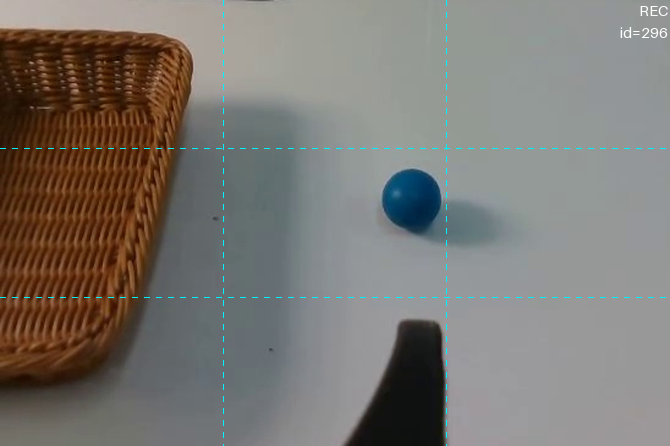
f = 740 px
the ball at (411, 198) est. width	4.3 centimeters
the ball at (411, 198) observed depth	52.4 centimeters
